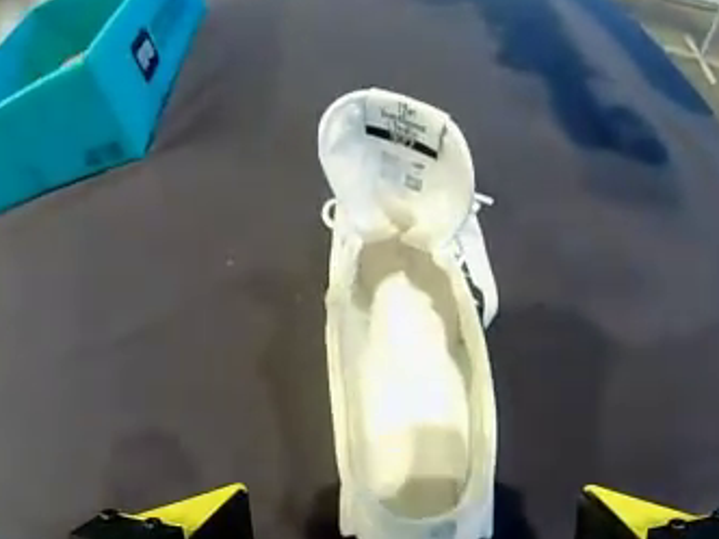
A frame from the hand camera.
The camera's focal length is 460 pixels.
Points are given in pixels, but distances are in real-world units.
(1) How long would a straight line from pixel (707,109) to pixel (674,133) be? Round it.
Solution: Going straight from pixel (707,109) to pixel (674,133) covers 4 in.
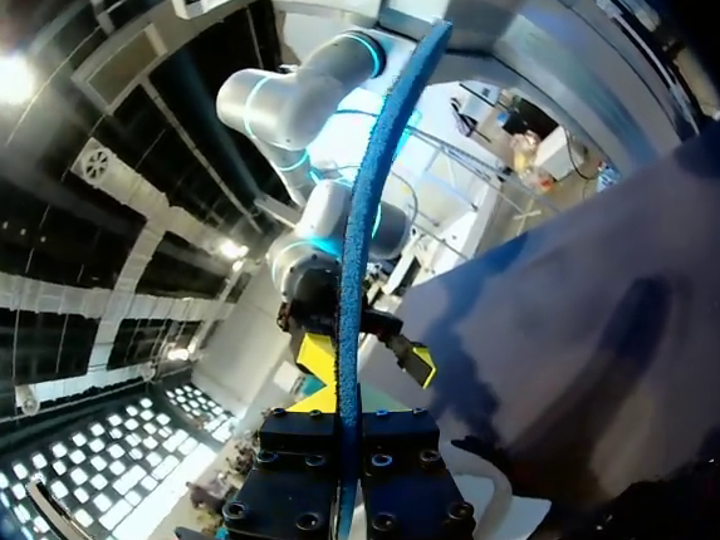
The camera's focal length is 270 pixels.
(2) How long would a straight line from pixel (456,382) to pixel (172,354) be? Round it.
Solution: Going straight from pixel (456,382) to pixel (172,354) covers 345 in.
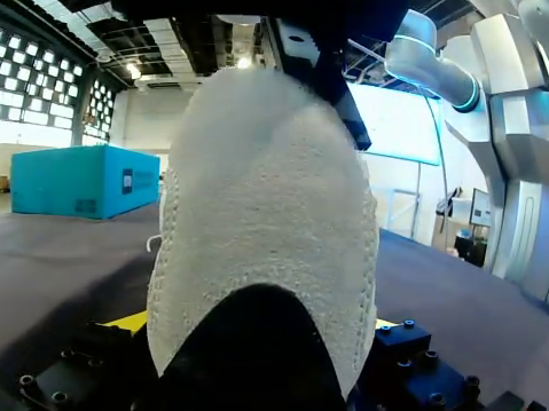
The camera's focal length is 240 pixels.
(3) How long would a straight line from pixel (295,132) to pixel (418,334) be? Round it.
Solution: Going straight from pixel (295,132) to pixel (418,334) covers 3 in.
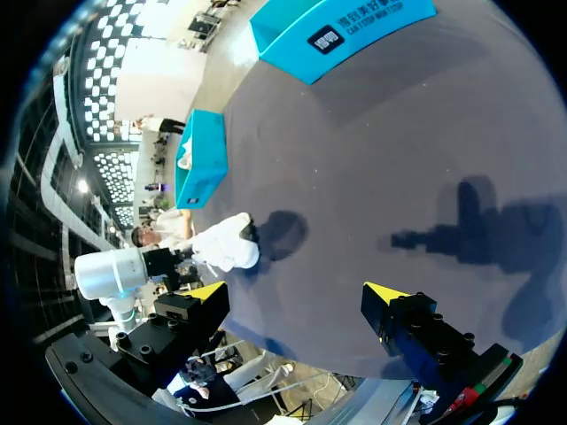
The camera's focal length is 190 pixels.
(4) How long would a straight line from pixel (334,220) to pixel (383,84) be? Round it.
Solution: Going straight from pixel (334,220) to pixel (383,84) covers 10 in.
